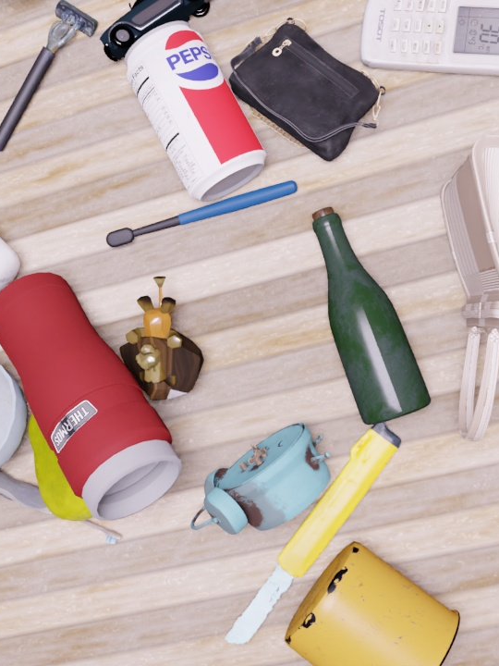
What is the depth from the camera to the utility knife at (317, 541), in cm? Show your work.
Edge pixels: (388, 428), (237, 643)
Physical size parallel to the image plane ≈ 21.6 cm
Apparent size = √((388 − 237)² + (643 − 428)²) = 263 px
Focal length ≈ 850 px
Distance from the camera = focal length × physical size / apparent size = 850 × 21.6 / 263 = 69.8 cm
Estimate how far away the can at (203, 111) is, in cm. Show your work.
Edge pixels: (151, 31), (236, 190)
Physical size parallel to the image plane ≈ 14.7 cm
Apparent size = √((236 − 151)² + (190 − 31)²) = 180 px
Distance from the camera = focal length × physical size / apparent size = 850 × 14.7 / 180 = 69.4 cm
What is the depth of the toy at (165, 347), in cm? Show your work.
Edge pixels: (139, 297), (186, 393)
Physical size parallel to the image plane ≈ 8.9 cm
Apparent size = √((186 − 139)² + (393 − 297)²) = 107 px
Distance from the camera = focal length × physical size / apparent size = 850 × 8.9 / 107 = 70.7 cm
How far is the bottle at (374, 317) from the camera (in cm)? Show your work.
Edge pixels: (321, 208), (399, 417)
Physical size parallel to the image plane ≈ 17.7 cm
Apparent size = √((399 − 321)² + (417 − 208)²) = 223 px
Distance from the camera = focal length × physical size / apparent size = 850 × 17.7 / 223 = 67.5 cm
